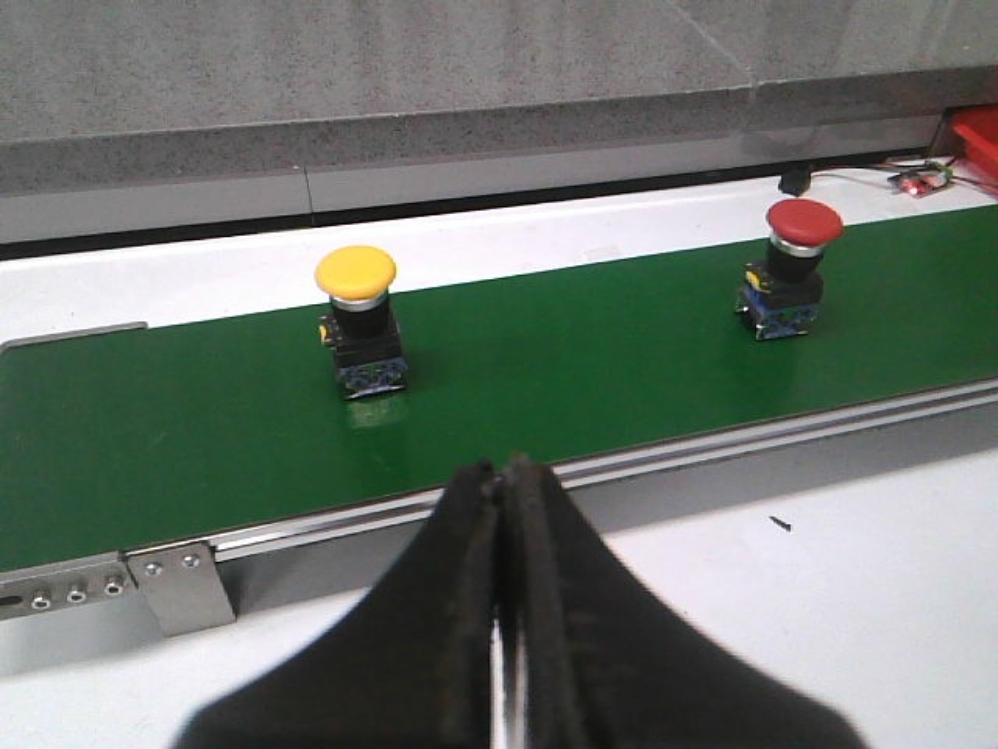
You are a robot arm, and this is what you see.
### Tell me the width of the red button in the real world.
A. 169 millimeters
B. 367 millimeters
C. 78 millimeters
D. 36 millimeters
D. 36 millimeters

